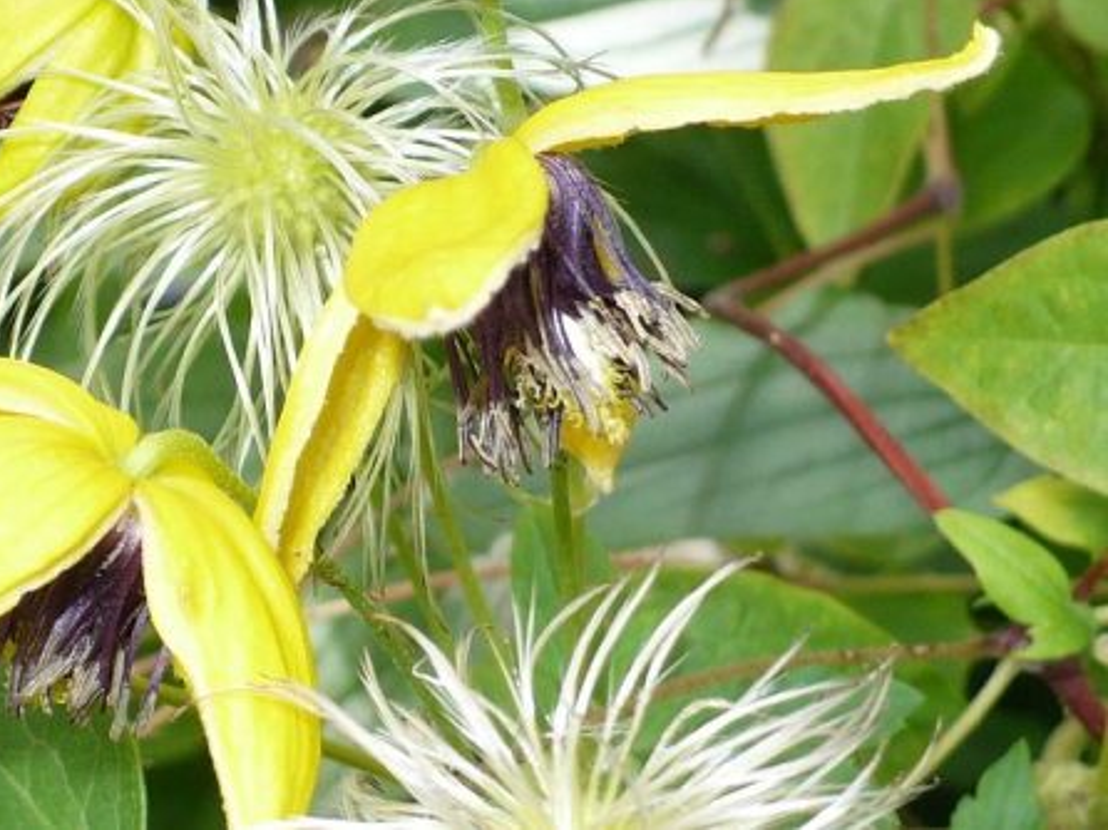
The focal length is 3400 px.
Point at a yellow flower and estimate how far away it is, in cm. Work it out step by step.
Location: (525, 289)
Edge pixels: (257, 513), (977, 26)
Size in the image = √((977 − 257)² + (513 − 26)²) = 869 px
Real size ≈ 6.4 cm
Distance = focal length × real size ÷ size in the image = 3400 × 6.4 ÷ 869 = 25.0 cm
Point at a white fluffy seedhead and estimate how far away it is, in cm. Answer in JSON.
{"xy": [227, 167], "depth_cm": 28.3}
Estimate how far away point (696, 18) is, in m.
0.392
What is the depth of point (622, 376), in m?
0.263
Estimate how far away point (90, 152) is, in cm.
28.4
